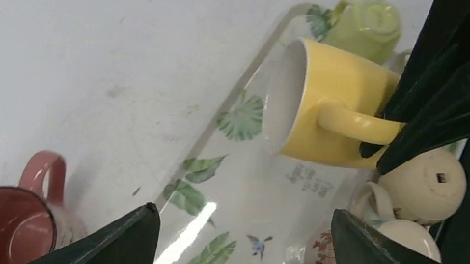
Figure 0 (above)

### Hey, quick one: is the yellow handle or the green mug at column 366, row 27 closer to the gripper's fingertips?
The yellow handle

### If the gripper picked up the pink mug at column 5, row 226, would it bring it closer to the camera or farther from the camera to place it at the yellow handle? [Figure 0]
Closer

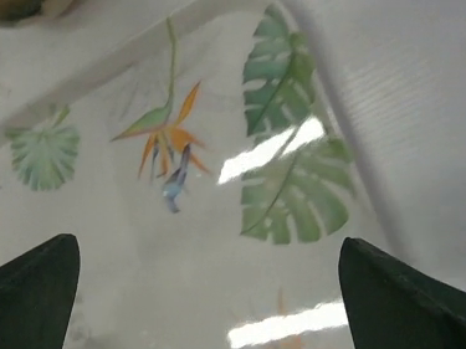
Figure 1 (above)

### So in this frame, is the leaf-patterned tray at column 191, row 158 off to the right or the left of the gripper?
Left

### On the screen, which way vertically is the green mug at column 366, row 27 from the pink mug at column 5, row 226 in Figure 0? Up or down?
Up

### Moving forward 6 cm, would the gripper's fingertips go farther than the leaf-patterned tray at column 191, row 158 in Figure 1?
No

